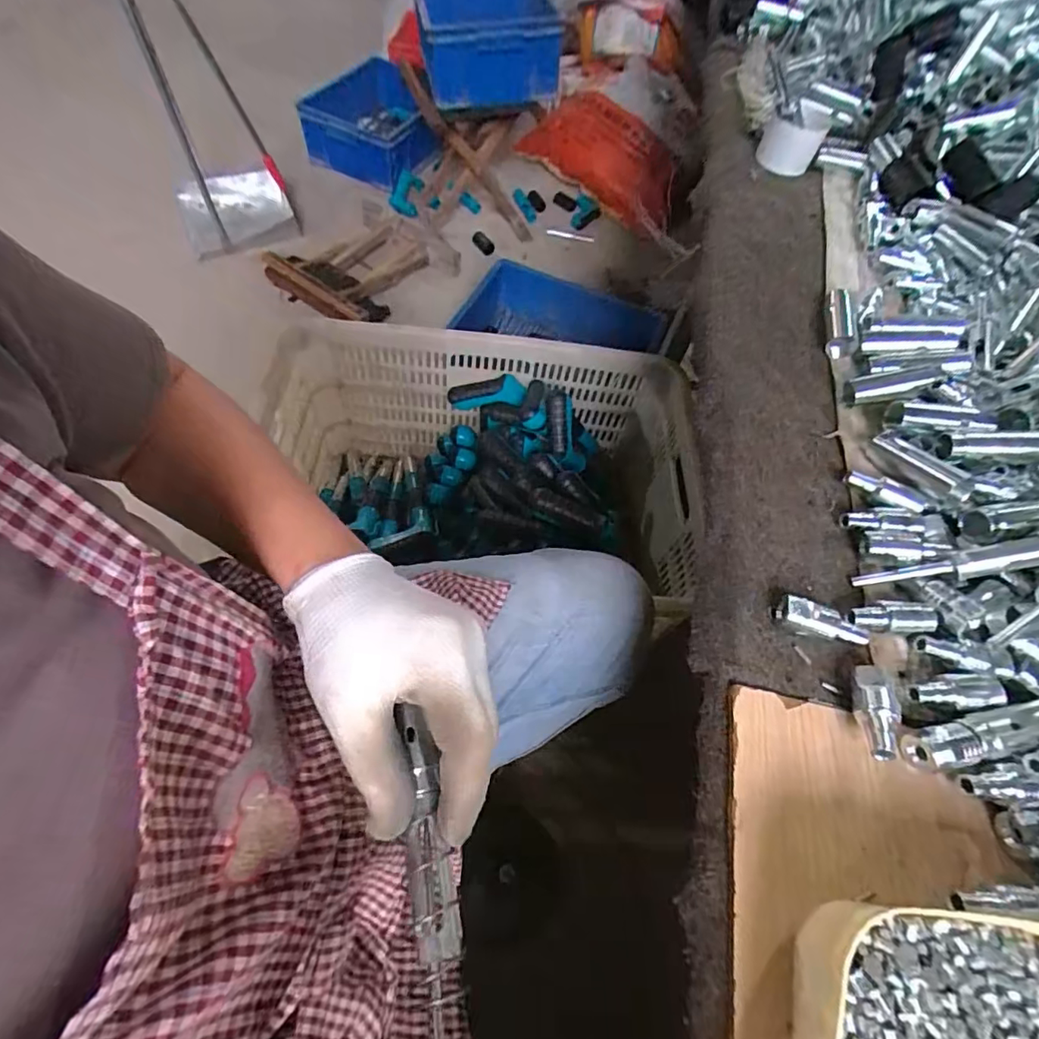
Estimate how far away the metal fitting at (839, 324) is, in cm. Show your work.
Opposite edges: (841, 289), (841, 359)
Physical size ~ 6.4 cm
Size in the image = 359 - 289 = 70 px
Focal length ~ 530 px
Distance from the camera = focal length * physical size / size in the image = 530 * 6.4 / 70 = 48.5 cm
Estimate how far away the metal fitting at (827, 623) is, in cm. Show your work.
Opposite edges: (777, 605), (869, 643)
Physical size ~ 6.1 cm
Size in the image = sqrt((869 - 777)**2 + (643 - 605)**2) = 100 px
Distance from the camera = focal length * physical size / size in the image = 530 * 6.1 / 100 = 32.3 cm
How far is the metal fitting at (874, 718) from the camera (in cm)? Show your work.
Opposite edges: (878, 667), (877, 760)
Physical size ~ 5.3 cm
Size in the image = sqrt((878 - 877)**2 + (760 - 667)**2) = 93 px
Distance from the camera = focal length * physical size / size in the image = 530 * 5.3 / 93 = 30.2 cm
